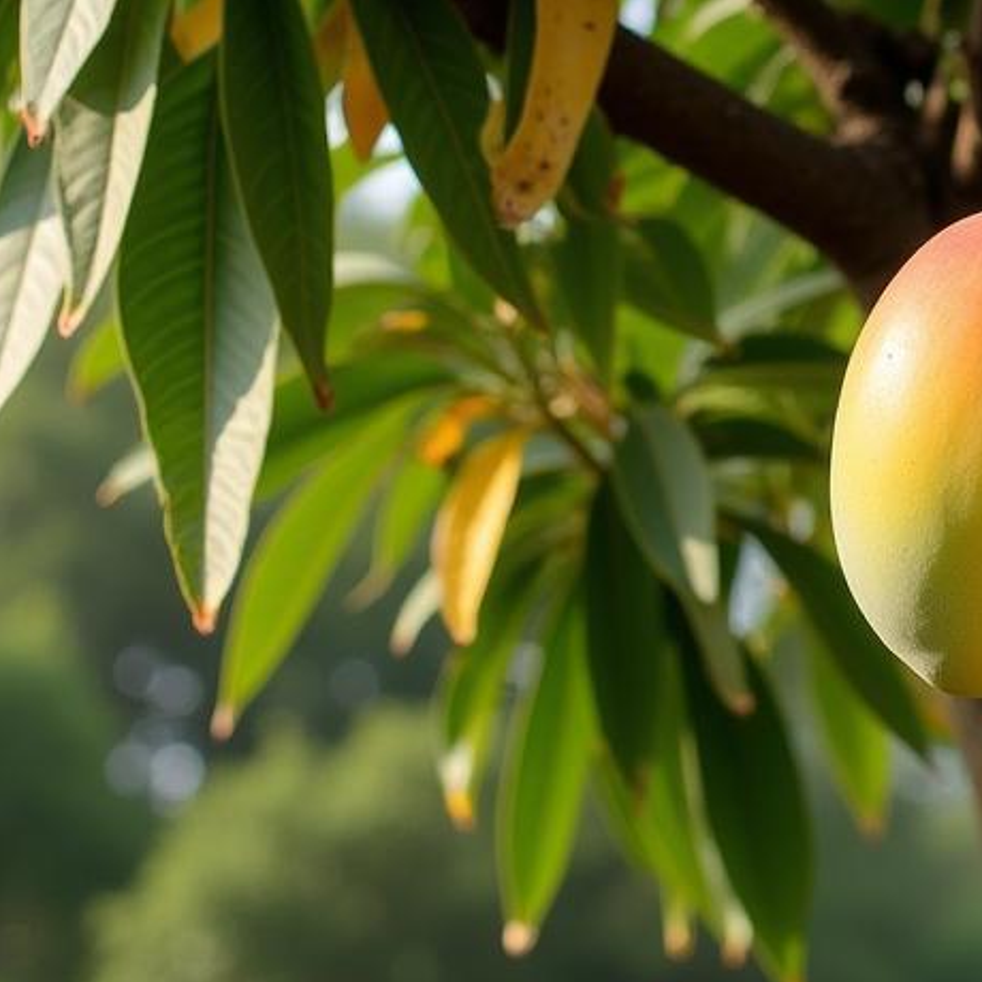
distance from camera to the green leaf located at x=199, y=336: 34.9 inches
the spot at x=938, y=534 z distance from camera: 26.2 inches
the spot at x=434, y=131 depth: 36.3 inches
the spot at x=199, y=460 observed depth: 33.9 inches
sensor-to-spot at x=496, y=178 distance: 35.8 inches
distance the green leaf located at x=199, y=336 to the spot at x=938, y=534: 11.3 inches
